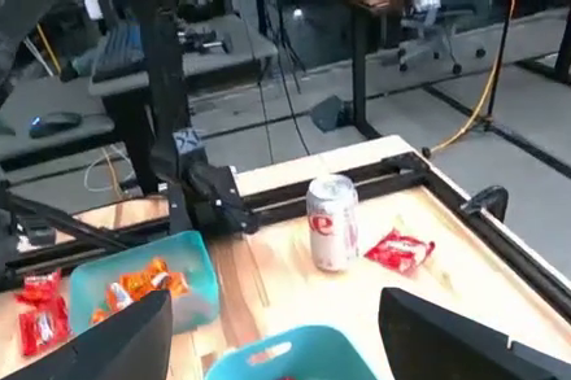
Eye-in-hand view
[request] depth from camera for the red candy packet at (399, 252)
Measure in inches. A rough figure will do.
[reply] about 23in
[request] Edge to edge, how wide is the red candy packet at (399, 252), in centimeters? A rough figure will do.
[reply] about 7cm
